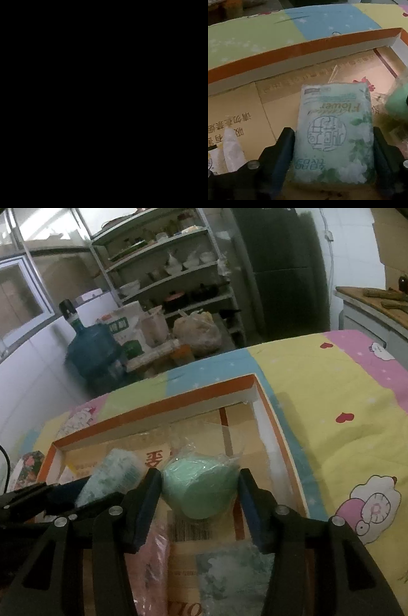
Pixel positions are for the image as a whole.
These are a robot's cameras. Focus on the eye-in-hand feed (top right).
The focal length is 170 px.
How far into the scene is the pale green tissue pack near (334,129), counting from the camera? Give it in cm. 10.8 centimeters
How far into the scene is the orange-rimmed box near (283,55), counting from the camera? Give it in cm. 15.0 centimeters
narrower than 12 centimeters, the pale green tissue pack near (334,129)? Answer yes or no. yes
